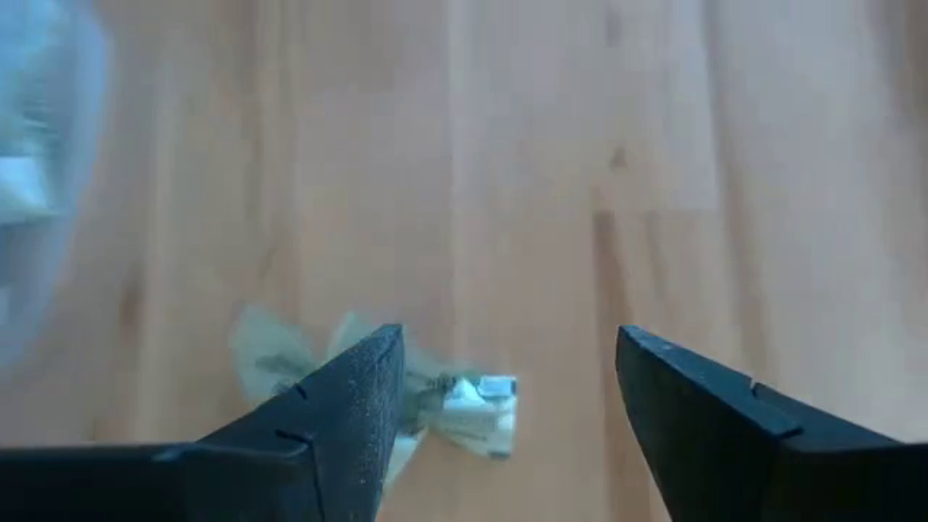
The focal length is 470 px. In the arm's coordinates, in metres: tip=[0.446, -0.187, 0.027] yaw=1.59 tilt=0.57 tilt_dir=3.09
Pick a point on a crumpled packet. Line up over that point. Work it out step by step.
Crumpled packet: at (463, 398)
Going straight down, the gripper lands at: (500, 347)
Gap right in the picture ~ -0.011 m
Gap up in the picture ~ -0.014 m
Picture right, in the arm's axes = (cos(yaw), sin(yaw)) = (cos(1.59), sin(1.59)) = (-0.019, 1.000)
Picture up, in the arm's axes = (-sin(yaw), cos(yaw)) = (-1.000, -0.019)
Move = gap right * picture right + gap up * picture up = -0.011 * (-0.019, 1.000) + (-0.014) * (-1.000, -0.019) = (0.014, -0.011) m
Goal = tip + move = (0.446, -0.187) + (0.014, -0.011) = (0.460, -0.198) m
Distance to move = sqrt(0.014**2 + (-0.011)**2) = 0.018 m
Lined up already (within 0.02 m)? 0.018 < 0.02, so yes
